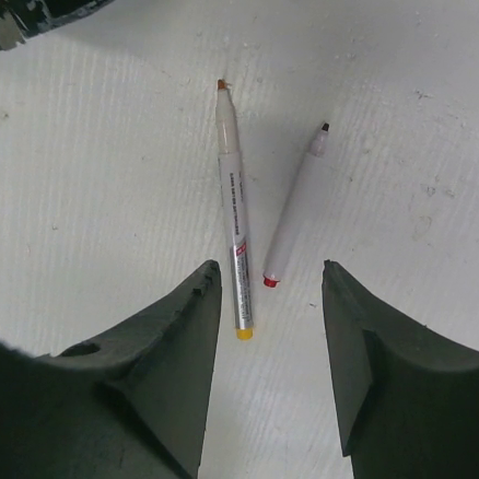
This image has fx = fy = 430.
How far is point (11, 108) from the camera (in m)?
0.205
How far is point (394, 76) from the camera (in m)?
0.195
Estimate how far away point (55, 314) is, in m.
0.237
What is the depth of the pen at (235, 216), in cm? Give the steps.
True size ≈ 13.5 cm
Edge pixels: (222, 80), (247, 339)
Apparent size = √((247 − 222)² + (339 − 80)²) = 260 px
Depth = focal length × true size / apparent size = 430 × 13.5 / 260 = 22.3 cm
